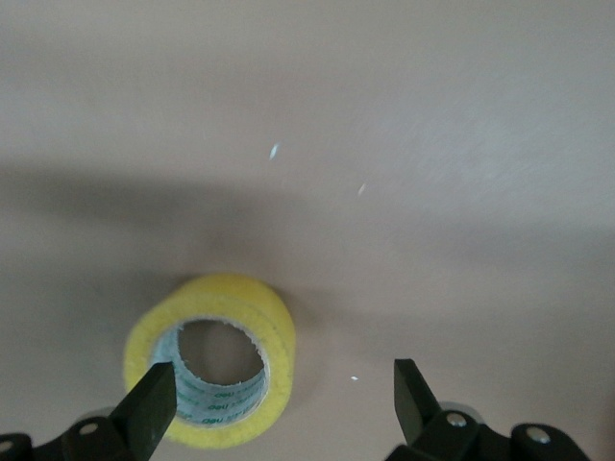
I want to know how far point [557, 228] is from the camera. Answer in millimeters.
Measured from the camera, point [557, 228] is 260 millimeters away.
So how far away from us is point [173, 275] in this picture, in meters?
The distance between the lens and point [173, 275] is 0.27 meters.
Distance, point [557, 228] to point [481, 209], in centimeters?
Straight-line distance, point [557, 228] to point [481, 209]: 6 centimeters.
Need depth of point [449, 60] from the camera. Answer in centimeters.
In camera coordinates, point [449, 60] has a depth of 24 centimeters.
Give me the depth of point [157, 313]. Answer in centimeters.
Point [157, 313] lies at roughly 23 centimeters from the camera.
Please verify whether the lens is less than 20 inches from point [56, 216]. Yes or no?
Yes.
